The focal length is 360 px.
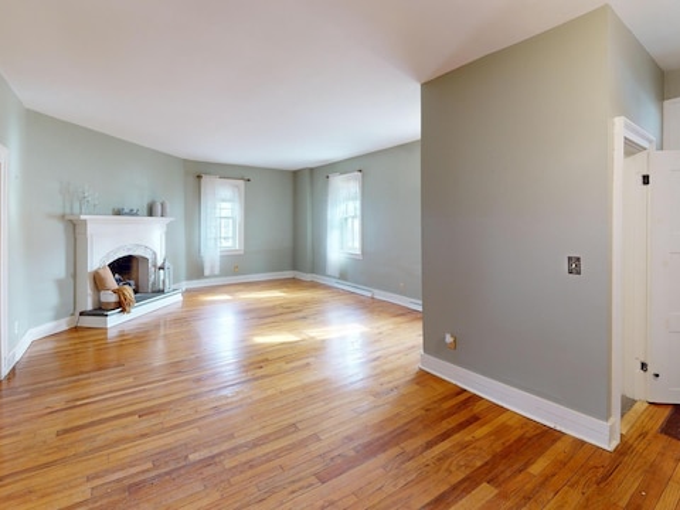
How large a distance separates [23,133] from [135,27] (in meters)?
2.45

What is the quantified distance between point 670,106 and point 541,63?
147cm

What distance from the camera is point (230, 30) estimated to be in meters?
2.42

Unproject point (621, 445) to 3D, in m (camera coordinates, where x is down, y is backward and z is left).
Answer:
(1.16, -2.27, -1.71)

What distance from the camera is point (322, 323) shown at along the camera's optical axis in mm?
4878

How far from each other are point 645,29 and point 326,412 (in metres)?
3.32

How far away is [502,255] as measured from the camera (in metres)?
2.74

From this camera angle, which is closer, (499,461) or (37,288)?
(499,461)

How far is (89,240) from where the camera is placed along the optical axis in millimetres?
4683

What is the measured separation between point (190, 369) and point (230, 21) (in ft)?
9.25

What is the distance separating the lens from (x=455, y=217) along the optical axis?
306cm

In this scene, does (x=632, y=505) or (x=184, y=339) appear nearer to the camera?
(x=632, y=505)

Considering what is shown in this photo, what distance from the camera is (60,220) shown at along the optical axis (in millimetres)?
4411

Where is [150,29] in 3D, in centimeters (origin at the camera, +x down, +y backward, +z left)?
(-151, -239, 127)

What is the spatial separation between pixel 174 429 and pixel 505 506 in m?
1.93

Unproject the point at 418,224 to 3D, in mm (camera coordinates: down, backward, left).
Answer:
(-478, -5723, -1219)

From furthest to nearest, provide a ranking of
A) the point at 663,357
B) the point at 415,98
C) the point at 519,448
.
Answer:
the point at 415,98
the point at 663,357
the point at 519,448

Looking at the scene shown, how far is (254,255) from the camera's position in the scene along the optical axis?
8.28 metres

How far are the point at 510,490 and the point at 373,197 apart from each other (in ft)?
17.2

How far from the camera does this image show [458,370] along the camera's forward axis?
3067mm

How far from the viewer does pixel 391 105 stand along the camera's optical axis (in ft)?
13.0

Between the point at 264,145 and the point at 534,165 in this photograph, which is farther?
the point at 264,145

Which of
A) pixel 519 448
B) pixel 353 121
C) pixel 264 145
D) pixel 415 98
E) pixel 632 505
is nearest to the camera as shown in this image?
pixel 632 505
